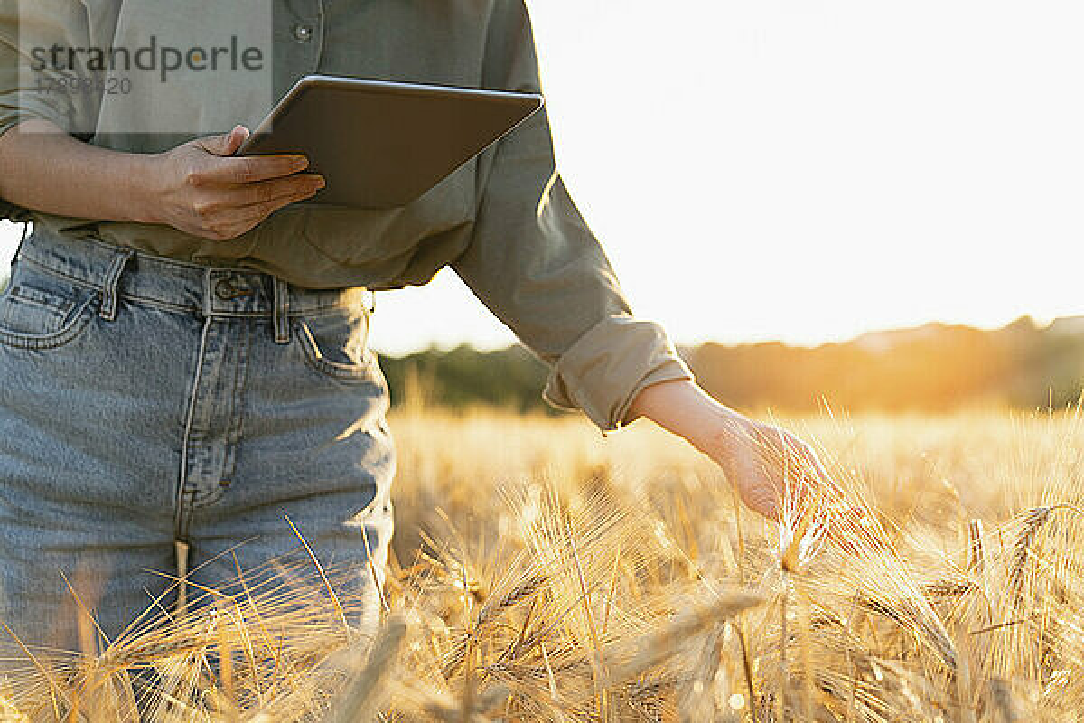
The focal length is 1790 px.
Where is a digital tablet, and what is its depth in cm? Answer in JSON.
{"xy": [385, 134], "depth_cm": 139.3}
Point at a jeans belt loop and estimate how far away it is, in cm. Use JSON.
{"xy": [112, 284], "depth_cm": 154.6}
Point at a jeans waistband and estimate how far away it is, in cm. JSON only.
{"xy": [177, 281], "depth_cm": 155.9}
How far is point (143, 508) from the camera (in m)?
1.57
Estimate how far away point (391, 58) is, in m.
1.63
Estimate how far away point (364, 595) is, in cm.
157.8
